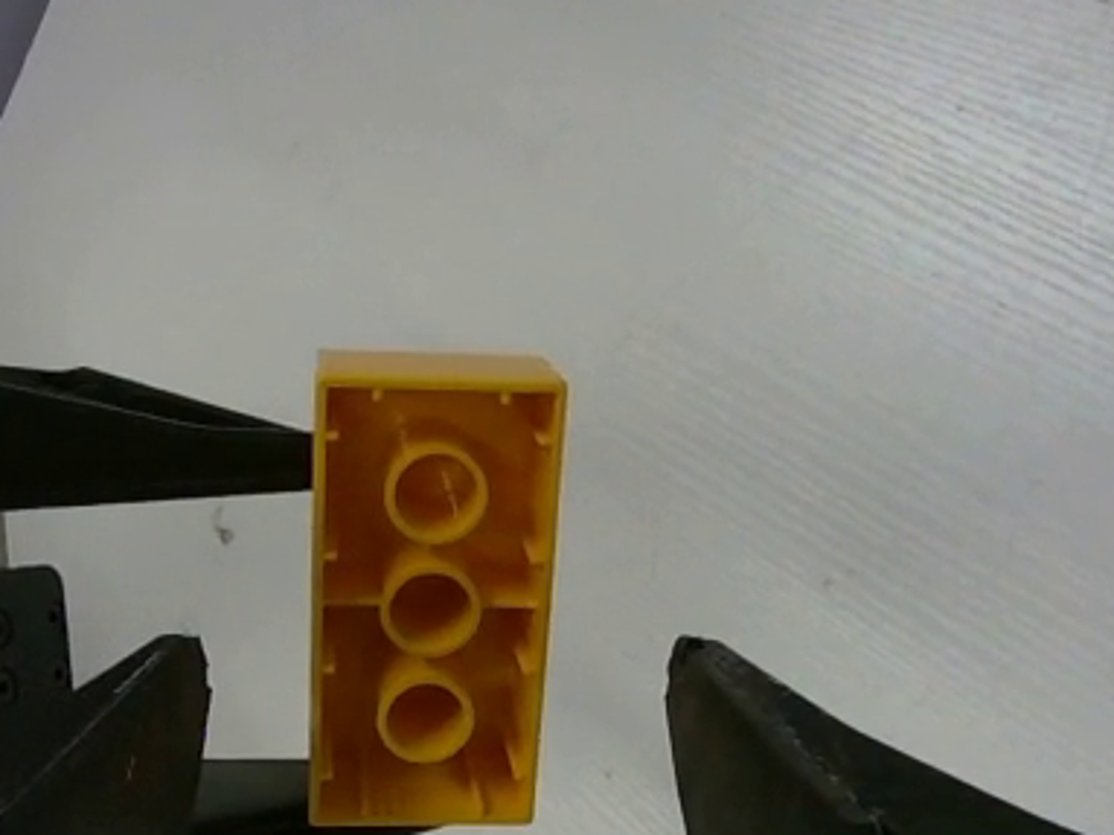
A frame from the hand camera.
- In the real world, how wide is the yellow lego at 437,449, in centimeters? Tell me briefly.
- Side to side, the width of the yellow lego at 437,449 is about 3.1cm.
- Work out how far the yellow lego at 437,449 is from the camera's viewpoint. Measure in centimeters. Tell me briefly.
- The yellow lego at 437,449 is at a depth of 14.4cm.
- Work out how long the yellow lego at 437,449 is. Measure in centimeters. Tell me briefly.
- In real life, the yellow lego at 437,449 is about 6.5cm long.
